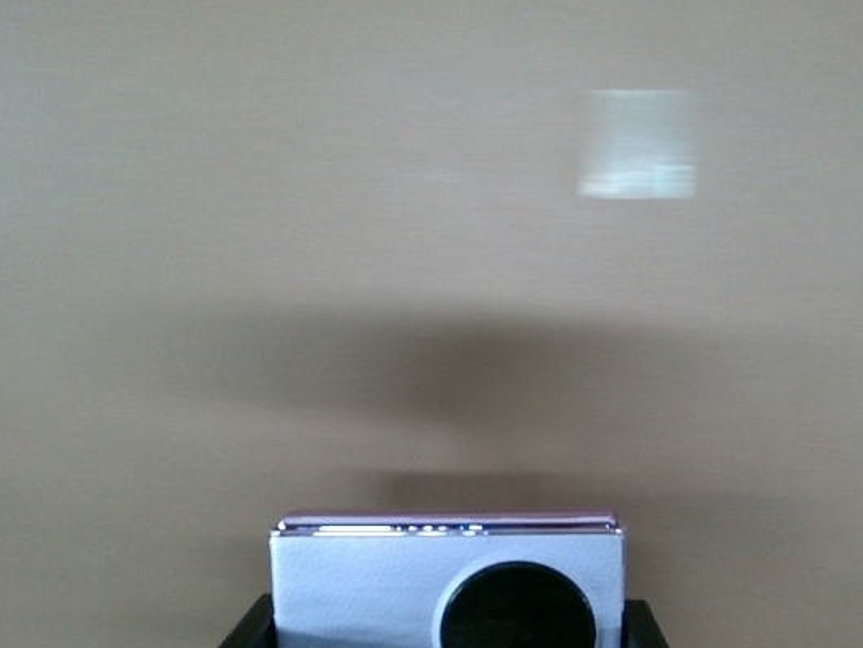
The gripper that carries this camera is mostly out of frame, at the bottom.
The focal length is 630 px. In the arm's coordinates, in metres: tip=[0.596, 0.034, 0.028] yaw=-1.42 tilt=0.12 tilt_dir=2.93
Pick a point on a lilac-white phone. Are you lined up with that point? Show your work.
Lilac-white phone: at (450, 611)
Spot straight below the gripper: (454, 618)
Offset right in the image ≈ 0.002 m
Offset up in the image ≈ 0.021 m
Image right, in the arm's axes = (cos(yaw), sin(yaw)) = (cos(-1.42), sin(-1.42)) = (0.150, -0.989)
Image up, in the arm's axes = (-sin(yaw), cos(yaw)) = (0.989, 0.150)
Move = offset right × image right + offset up × image up = 0.002 × (0.150, -0.989) + 0.021 × (0.989, 0.150) = (0.021, 0.001) m
Target = tip + move = (0.596, 0.034) + (0.021, 0.001) = (0.617, 0.035) m
Length of the move = √(0.021² + 0.001²) = 0.021 m
Lined up (within 0.02 m)? 0.021 ≥ 0.02, so no
